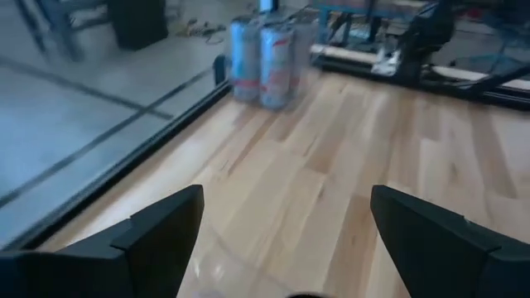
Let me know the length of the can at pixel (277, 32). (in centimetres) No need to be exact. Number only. 16
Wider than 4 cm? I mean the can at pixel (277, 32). yes
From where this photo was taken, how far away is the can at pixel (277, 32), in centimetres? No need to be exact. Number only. 47
